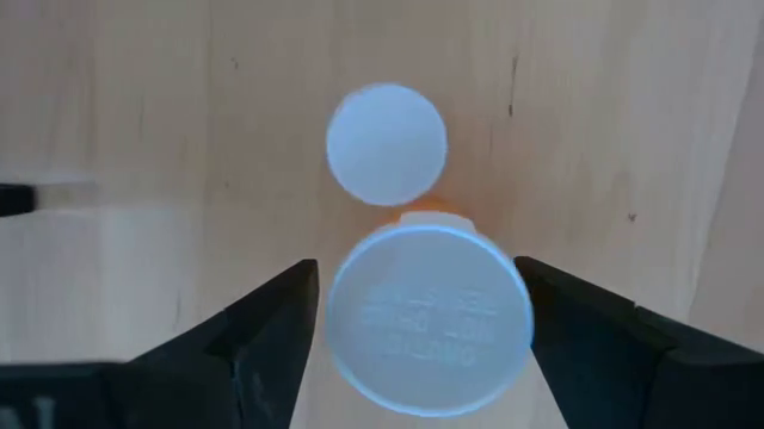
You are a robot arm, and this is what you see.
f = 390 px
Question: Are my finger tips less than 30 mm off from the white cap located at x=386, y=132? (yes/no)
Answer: No

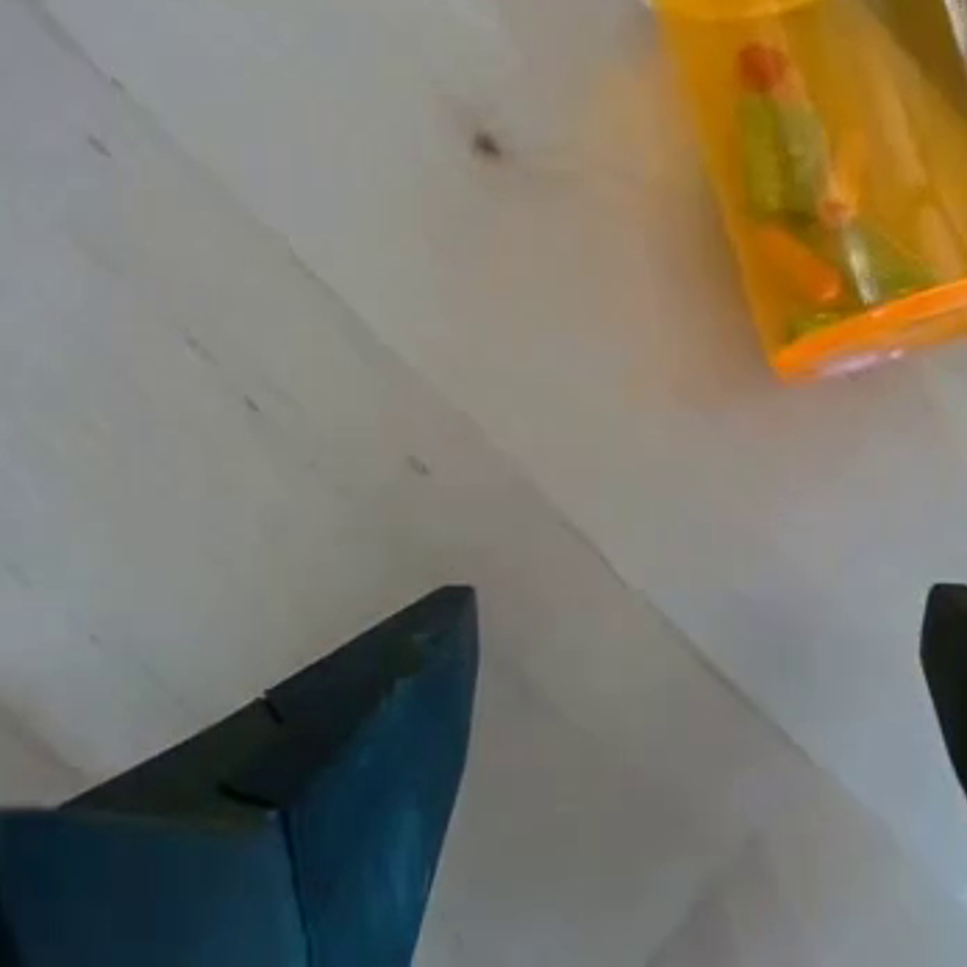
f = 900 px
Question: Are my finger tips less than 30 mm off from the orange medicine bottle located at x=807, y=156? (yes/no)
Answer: No

